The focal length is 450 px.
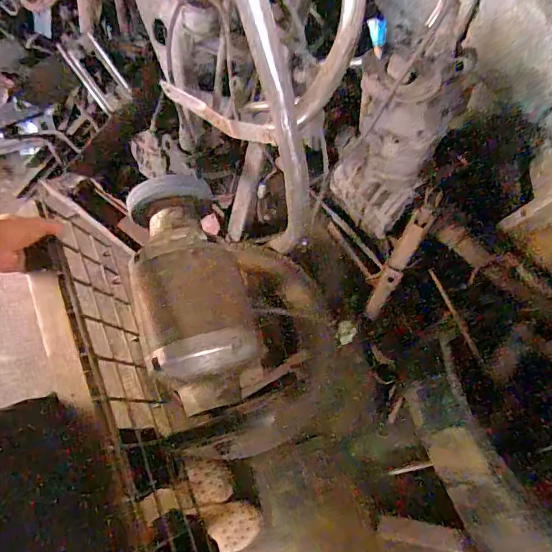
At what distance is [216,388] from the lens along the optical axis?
602 mm

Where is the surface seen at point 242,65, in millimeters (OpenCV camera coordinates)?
(-79, -502, 1076)

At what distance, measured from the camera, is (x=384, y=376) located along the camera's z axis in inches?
45.44

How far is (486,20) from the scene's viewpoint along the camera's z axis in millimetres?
934

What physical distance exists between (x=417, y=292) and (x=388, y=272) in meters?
0.087

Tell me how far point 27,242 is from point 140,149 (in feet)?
2.310

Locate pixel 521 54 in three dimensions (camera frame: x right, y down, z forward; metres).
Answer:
(0.492, -0.445, 0.906)

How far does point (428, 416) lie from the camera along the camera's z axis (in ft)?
3.565

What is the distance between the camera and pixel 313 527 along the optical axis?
3.526ft

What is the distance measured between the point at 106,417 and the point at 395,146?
71.5cm

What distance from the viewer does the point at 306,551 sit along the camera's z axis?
1.065m

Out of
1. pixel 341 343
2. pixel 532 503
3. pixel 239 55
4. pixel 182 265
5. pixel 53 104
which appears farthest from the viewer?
pixel 53 104

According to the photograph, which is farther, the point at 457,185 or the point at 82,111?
the point at 82,111

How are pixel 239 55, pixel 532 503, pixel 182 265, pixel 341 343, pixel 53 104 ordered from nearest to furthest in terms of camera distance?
1. pixel 182 265
2. pixel 532 503
3. pixel 239 55
4. pixel 341 343
5. pixel 53 104

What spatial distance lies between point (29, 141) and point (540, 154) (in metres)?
1.393

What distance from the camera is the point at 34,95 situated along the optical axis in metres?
1.345

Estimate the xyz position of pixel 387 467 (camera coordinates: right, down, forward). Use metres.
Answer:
(0.267, 0.460, 1.082)

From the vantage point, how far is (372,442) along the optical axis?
111.4 cm

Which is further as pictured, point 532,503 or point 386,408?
point 386,408

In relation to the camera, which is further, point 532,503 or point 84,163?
point 84,163

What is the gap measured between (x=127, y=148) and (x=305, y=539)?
1086 mm

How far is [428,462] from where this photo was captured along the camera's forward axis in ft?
3.440

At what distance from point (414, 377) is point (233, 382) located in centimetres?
66.5
